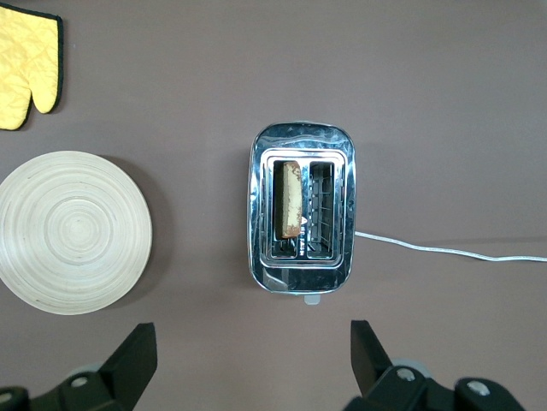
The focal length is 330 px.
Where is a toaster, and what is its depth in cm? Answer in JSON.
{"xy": [301, 208], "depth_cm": 44.1}
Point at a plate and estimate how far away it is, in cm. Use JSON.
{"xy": [73, 230], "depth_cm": 63.0}
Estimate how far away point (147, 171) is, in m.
0.646
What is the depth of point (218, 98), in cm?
64.2
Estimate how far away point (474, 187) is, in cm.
66.1
